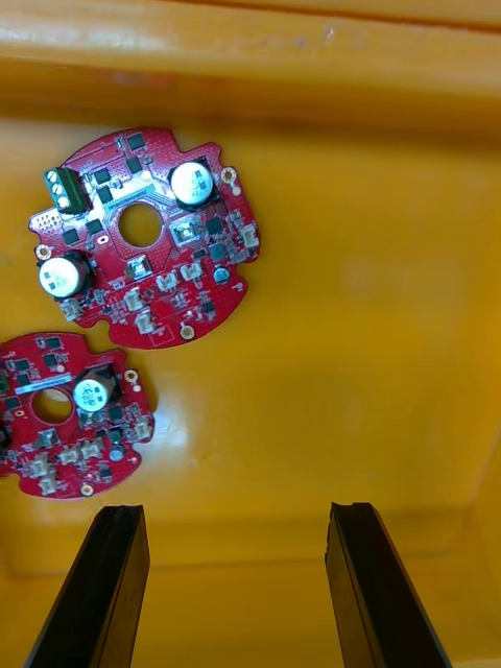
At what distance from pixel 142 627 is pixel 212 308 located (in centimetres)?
19.4

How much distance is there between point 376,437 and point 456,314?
0.083 metres

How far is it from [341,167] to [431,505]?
222 millimetres

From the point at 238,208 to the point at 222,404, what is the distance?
0.337 feet

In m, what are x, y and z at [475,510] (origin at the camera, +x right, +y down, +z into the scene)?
(0.152, 0.121, 0.262)

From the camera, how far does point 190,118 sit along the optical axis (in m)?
0.163

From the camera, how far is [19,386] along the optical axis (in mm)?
199

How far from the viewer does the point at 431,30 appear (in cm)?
10.4

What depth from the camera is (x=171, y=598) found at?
0.249 metres

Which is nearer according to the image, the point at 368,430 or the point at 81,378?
the point at 81,378

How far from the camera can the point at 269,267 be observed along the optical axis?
7.54 inches

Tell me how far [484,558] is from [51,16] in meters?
0.333

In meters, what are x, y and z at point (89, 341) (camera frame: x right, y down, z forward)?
(-0.073, 0.009, 0.197)

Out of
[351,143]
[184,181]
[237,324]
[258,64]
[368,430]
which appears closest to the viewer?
[258,64]

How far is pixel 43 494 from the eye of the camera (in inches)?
8.67

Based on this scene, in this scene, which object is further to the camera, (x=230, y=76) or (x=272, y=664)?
(x=272, y=664)

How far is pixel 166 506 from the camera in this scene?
244mm

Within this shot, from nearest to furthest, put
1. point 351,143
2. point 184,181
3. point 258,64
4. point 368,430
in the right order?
point 258,64 → point 184,181 → point 351,143 → point 368,430

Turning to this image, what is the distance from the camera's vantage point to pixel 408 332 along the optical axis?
0.213 m

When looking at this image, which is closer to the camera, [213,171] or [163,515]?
[213,171]

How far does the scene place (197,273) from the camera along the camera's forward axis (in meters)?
0.171

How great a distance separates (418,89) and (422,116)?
3.2 cm

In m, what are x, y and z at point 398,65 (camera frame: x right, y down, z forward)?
(0.041, -0.068, 0.106)
